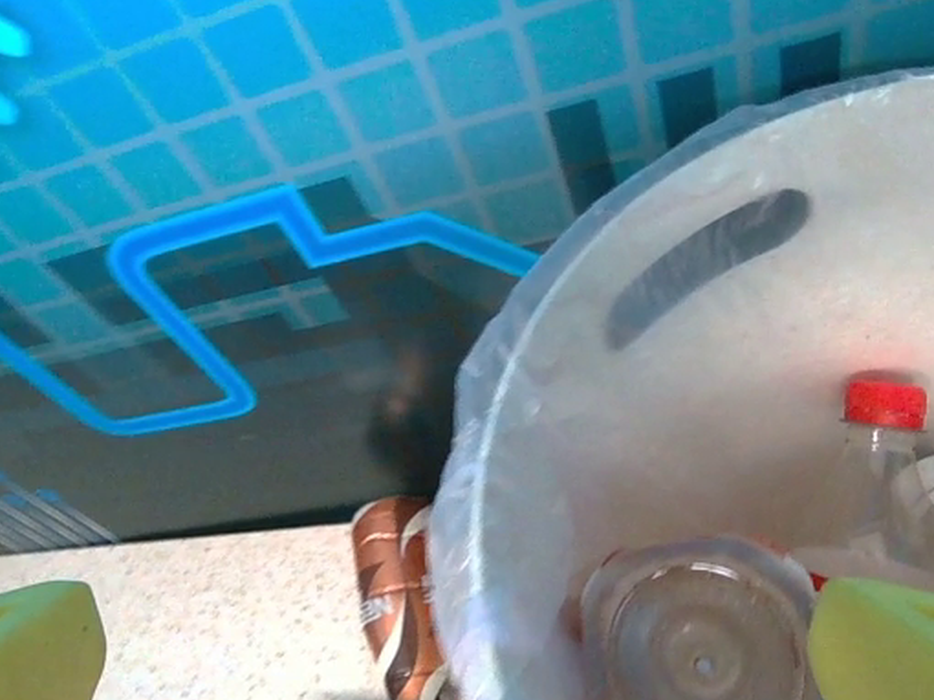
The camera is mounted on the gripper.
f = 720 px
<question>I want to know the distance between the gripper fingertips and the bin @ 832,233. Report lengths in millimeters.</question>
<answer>About 228 mm.</answer>
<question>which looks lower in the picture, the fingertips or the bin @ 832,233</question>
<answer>The fingertips.</answer>
